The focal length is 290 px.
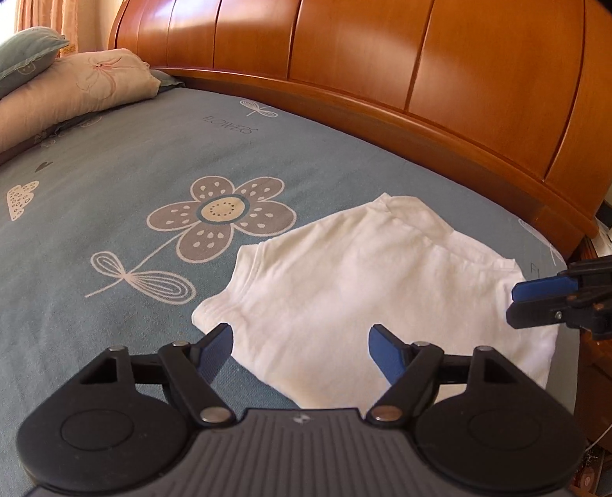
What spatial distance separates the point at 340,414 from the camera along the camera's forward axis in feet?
0.199

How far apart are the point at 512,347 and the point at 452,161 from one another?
324 millimetres

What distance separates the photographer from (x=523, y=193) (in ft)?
1.184

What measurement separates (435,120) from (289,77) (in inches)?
12.25

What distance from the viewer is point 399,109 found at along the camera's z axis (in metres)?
0.439

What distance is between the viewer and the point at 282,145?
0.431 metres

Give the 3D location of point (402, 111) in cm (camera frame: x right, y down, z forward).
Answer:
(16.4, -23.4, 43.8)

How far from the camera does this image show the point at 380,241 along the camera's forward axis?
0.257m

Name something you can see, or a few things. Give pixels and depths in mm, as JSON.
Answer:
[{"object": "bed", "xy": [108, 215], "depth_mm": 282}, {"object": "folded white shirt", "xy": [366, 285], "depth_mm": 217}, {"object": "glossy curved wooden headboard", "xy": [382, 55], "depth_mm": 405}]

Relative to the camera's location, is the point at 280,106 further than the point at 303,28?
Yes

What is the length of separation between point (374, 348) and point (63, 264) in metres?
0.298

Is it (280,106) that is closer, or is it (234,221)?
(234,221)

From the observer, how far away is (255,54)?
54.6 centimetres

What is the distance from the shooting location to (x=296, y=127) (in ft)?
1.622

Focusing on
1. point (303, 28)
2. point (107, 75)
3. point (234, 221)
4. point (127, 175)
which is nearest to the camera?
point (234, 221)

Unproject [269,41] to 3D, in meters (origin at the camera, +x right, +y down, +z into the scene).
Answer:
(-0.076, -0.449, 0.510)

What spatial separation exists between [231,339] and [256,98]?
1.984ft

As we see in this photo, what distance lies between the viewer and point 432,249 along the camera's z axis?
25.6cm
